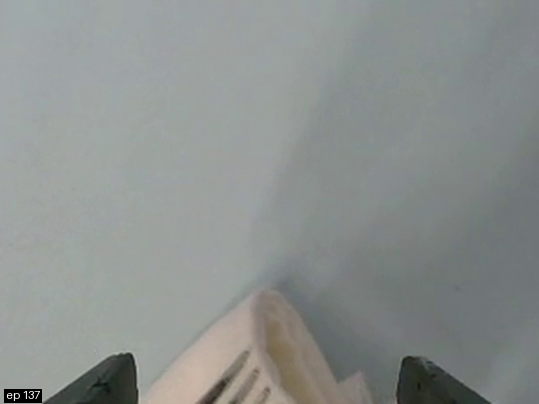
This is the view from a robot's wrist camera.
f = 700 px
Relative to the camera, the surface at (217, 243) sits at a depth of 9.0 inches.
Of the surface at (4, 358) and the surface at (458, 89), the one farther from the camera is the surface at (4, 358).
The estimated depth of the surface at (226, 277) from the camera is 8.9 inches.
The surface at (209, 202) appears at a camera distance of 9.1 inches.
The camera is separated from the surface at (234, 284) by 8.8 inches.
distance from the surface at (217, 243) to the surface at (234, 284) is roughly 0.6 inches
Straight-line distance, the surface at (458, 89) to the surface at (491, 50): 0.5 inches.
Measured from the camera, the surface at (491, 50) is 7.7 inches away.
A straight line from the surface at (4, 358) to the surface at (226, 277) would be 4.1 inches long.
